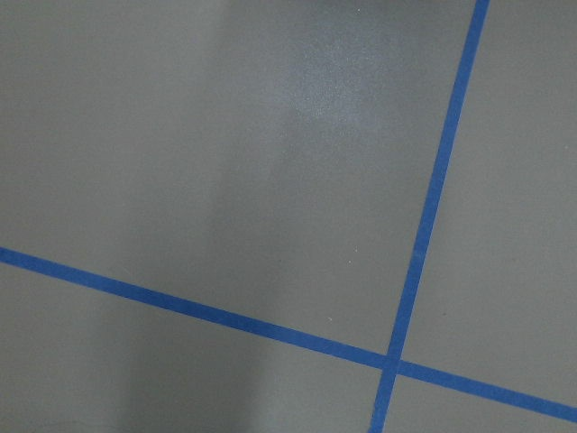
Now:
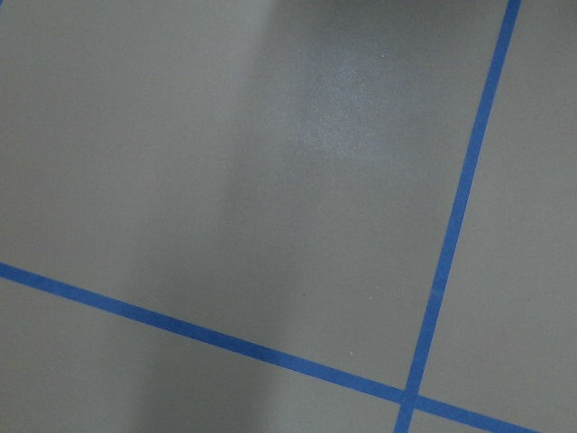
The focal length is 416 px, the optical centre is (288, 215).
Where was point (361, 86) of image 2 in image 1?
[337, 41]
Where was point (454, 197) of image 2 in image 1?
[435, 155]
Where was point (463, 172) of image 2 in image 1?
[445, 129]
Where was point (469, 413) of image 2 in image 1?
[453, 377]
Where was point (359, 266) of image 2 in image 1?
[337, 229]
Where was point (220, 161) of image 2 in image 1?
[189, 124]
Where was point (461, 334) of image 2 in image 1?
[444, 296]
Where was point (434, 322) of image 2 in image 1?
[415, 285]
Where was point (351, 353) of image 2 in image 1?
[330, 318]
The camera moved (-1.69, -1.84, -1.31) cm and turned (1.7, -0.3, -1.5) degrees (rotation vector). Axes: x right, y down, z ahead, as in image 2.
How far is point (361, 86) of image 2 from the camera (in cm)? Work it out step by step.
Same point in image 1: (337, 41)
Lens distortion: small
Without the rotation = (337, 41) rotated by (-1.7, 0.3, 1.5) degrees = (343, 57)
Disparity in y = 57 − 86 = -29 px
Pixels from centre = 57 − 215 = -158 px
Depth = (focal length × move down − pixels from centre × move ahead) ÷ disparity = (416 × (-1.84) − (-158) × (-1.31)) ÷ (-29) = (-765.44 − 206.98) ÷ (-29) = -972.42 ÷ (-29) = 33.5 cm
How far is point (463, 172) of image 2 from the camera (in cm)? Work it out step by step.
Same point in image 1: (445, 129)
Lens distortion: small
Without the rotation = (445, 129) rotated by (-1.7, 0.3, 1.5) degrees = (449, 146)
Disparity in y = 146 − 172 = -26 px
Pixels from centre = 146 − 215 = -69 px
Depth = (focal length × move down − pixels from centre × move ahead) ÷ disparity = (416 × (-1.84) − (-69) × (-1.31)) ÷ (-26) = (-765.44 − 90.39) ÷ (-26) = -855.83 ÷ (-26) = 32.9 cm
